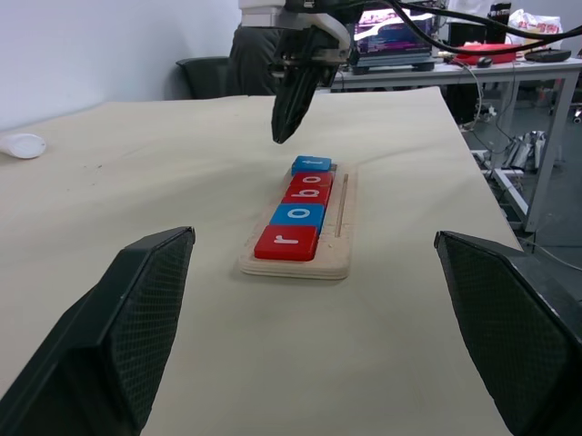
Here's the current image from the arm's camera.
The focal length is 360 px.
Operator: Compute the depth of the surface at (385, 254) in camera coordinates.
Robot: 21.5 centimetres
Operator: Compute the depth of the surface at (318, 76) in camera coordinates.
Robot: 31.1 centimetres
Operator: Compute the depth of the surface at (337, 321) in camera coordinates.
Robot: 16.9 centimetres
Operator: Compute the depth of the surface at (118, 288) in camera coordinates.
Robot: 6.4 centimetres
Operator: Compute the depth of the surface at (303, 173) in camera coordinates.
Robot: 32.1 centimetres
